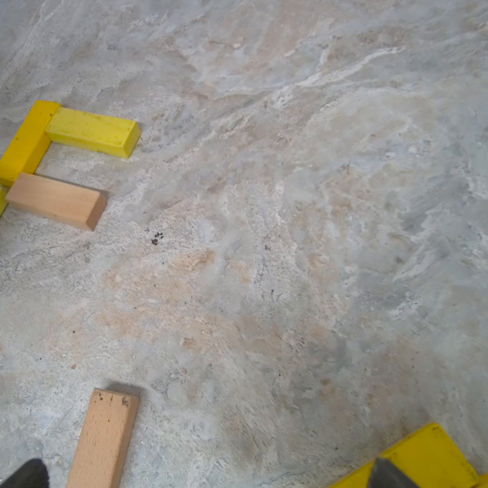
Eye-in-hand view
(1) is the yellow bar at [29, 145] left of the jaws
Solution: Yes
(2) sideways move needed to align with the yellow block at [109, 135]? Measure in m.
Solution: Left 0.088 m
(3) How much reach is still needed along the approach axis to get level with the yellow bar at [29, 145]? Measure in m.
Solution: 0.278 m
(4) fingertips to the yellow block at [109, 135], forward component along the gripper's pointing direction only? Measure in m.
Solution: 0.266 m
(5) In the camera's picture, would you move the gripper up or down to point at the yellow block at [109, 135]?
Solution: Up
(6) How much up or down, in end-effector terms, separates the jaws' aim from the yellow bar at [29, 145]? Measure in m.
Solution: Up 0.052 m
